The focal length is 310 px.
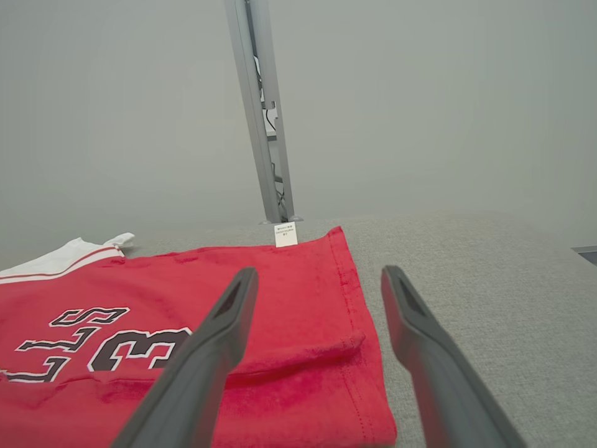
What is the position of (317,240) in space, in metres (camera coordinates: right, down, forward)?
(0.022, 0.019, 0.345)

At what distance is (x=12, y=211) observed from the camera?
73.2 centimetres

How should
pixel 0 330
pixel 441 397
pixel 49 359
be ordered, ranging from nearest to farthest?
pixel 441 397
pixel 49 359
pixel 0 330

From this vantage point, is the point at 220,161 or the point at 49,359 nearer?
the point at 49,359

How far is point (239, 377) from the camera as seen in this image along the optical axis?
0.186 m

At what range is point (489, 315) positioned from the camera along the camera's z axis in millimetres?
233

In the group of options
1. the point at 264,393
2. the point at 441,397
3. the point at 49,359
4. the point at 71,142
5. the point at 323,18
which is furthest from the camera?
the point at 71,142

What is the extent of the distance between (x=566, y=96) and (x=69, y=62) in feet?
3.272

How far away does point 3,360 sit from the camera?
23.7cm

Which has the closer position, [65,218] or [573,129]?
[573,129]

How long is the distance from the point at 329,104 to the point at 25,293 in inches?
22.58

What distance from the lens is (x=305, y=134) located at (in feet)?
2.215

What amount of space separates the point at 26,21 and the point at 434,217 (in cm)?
78.6

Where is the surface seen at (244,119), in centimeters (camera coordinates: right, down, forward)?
(-11.0, -21.4, 65.8)

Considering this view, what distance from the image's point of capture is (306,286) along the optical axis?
0.275 metres

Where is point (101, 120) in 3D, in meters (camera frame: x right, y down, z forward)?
(-0.398, -0.209, 0.654)

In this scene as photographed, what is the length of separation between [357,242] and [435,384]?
30.3 cm

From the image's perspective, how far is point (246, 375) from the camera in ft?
0.609

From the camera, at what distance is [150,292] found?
0.289 m

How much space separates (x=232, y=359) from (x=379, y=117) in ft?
2.163

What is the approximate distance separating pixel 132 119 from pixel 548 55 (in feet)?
2.772

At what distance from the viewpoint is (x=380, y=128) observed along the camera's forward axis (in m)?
0.664

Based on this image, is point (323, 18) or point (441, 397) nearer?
point (441, 397)
